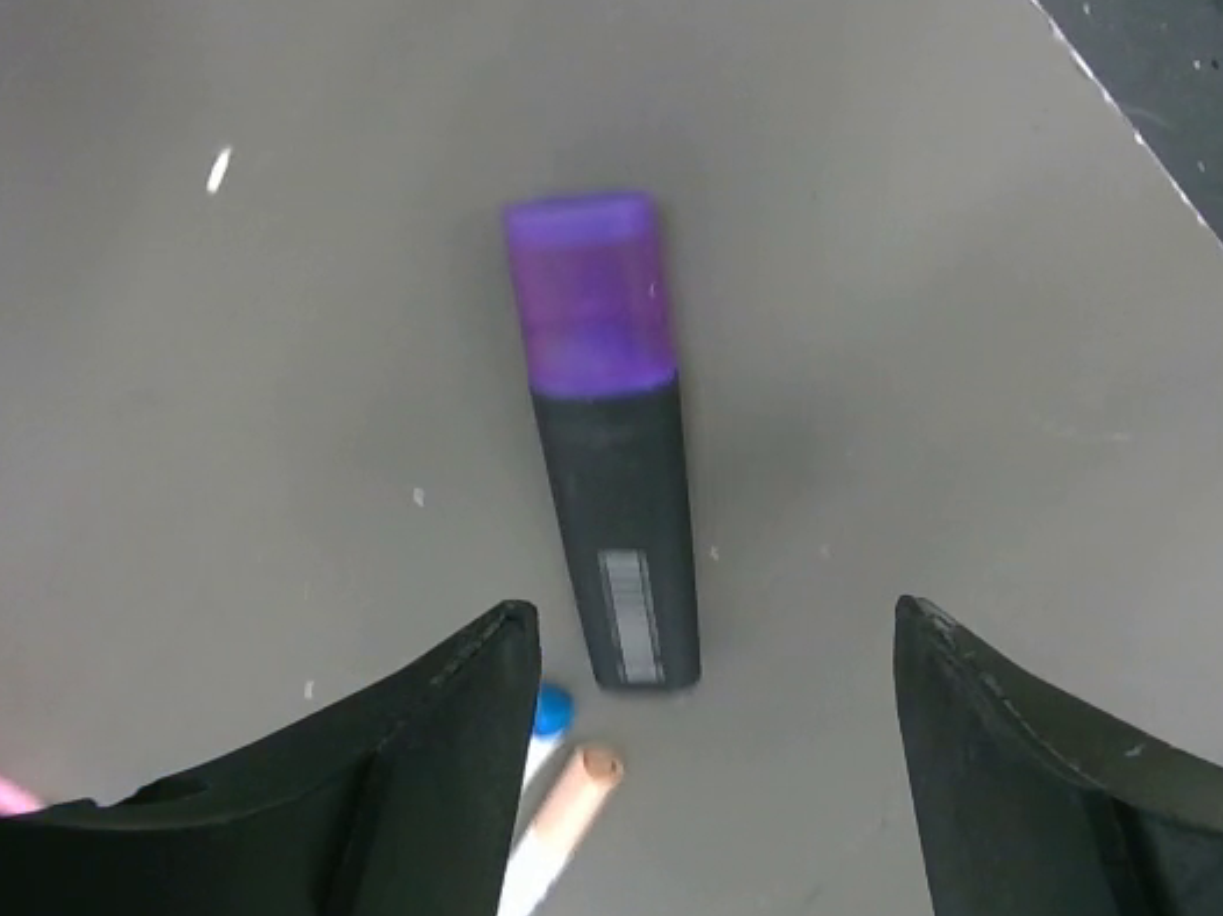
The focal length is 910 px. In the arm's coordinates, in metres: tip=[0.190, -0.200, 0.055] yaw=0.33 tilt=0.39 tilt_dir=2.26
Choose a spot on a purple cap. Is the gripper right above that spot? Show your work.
Purple cap: pixel (596, 305)
Spot straight below the gripper: (744, 502)
Gap right in the picture ≈ -0.024 m
Gap up in the picture ≈ 0.045 m
Picture right, in the arm's axes = (cos(yaw), sin(yaw)) = (cos(0.33), sin(0.33)) = (0.946, 0.324)
Picture up, in the arm's axes = (-sin(yaw), cos(yaw)) = (-0.324, 0.946)
Move = gap right × picture right + gap up × picture up = -0.024 × (0.946, 0.324) + 0.045 × (-0.324, 0.946) = (-0.037, 0.035) m
New position = tip + move = (0.190, -0.200) + (-0.037, 0.035) = (0.153, -0.165) m
Length of the move = √((-0.037)² + 0.035²) = 0.051 m
Lined up (within 0.02 m)? 0.051 ≥ 0.02, so no
